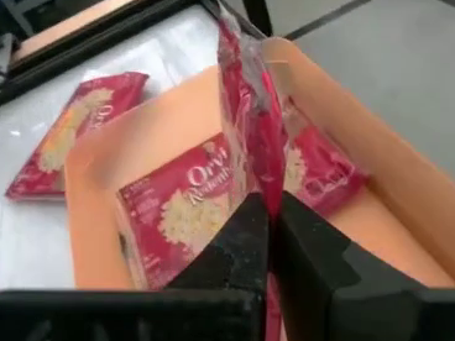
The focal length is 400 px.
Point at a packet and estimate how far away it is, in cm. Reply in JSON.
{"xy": [105, 95], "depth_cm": 41.3}
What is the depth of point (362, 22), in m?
1.811
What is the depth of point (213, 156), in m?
0.298
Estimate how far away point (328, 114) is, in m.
0.263
